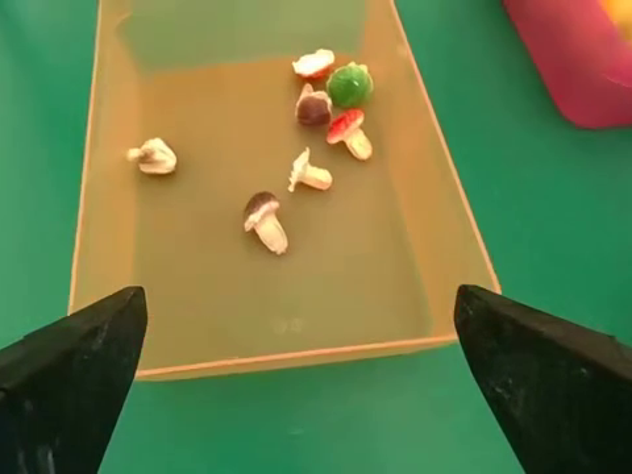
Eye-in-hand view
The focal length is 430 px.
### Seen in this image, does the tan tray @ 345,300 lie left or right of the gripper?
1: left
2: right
2

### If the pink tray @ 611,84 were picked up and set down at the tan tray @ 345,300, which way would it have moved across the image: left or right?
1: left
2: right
1

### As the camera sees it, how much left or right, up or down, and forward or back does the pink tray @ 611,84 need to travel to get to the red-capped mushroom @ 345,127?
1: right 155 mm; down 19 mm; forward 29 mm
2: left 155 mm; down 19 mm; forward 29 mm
2

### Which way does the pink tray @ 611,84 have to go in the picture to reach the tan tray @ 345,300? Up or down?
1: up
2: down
2

